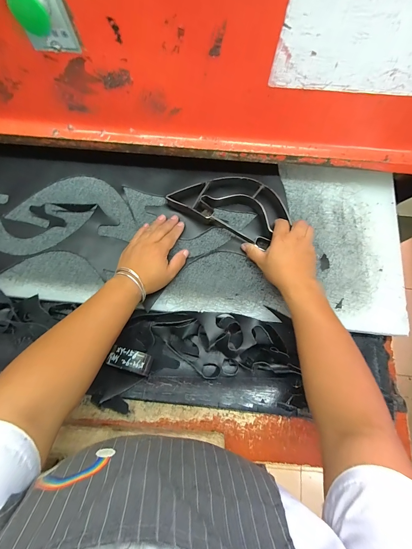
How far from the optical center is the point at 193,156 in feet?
1.498

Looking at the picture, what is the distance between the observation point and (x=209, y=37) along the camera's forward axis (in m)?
0.303

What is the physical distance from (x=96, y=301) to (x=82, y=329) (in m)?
0.046

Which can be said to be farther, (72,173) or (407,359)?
(407,359)

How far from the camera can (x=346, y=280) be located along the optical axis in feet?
1.516

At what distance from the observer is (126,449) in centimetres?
24.1

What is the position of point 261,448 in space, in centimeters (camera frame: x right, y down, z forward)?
(8.9, 28.0, 41.1)

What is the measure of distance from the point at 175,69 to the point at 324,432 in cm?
51.1

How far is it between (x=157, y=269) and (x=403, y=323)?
43.1 cm

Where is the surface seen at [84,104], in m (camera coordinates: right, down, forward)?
(-0.193, -0.271, 0.407)

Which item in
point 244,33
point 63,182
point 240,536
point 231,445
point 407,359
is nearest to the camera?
point 240,536

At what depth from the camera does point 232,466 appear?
9.86 inches

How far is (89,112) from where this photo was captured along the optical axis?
424 mm

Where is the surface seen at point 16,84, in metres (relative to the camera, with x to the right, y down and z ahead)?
(-0.285, -0.285, 0.383)

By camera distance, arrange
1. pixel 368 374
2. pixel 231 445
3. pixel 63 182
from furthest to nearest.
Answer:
pixel 63 182, pixel 231 445, pixel 368 374

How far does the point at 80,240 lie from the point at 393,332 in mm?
575

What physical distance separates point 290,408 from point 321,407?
98 millimetres

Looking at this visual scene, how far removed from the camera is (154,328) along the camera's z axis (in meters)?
0.453

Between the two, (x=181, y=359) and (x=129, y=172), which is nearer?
(x=181, y=359)

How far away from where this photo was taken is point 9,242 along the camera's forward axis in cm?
45.7

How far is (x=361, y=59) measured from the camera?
311mm

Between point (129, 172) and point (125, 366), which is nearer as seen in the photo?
point (125, 366)

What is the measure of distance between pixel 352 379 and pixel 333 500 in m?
0.124
